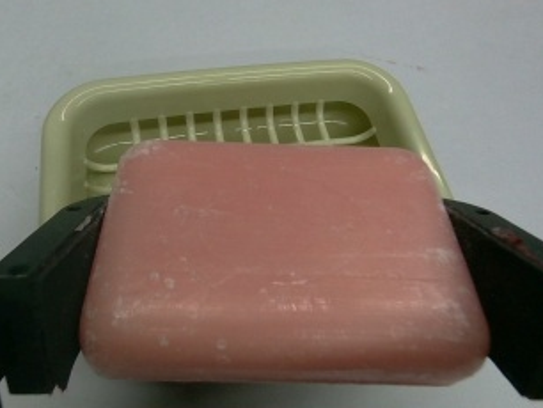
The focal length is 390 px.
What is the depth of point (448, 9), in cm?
20.3
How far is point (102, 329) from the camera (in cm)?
6.1
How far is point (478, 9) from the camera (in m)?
0.204
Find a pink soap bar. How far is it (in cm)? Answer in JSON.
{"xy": [281, 270], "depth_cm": 6.6}
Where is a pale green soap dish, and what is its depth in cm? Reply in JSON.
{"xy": [332, 102], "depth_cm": 14.4}
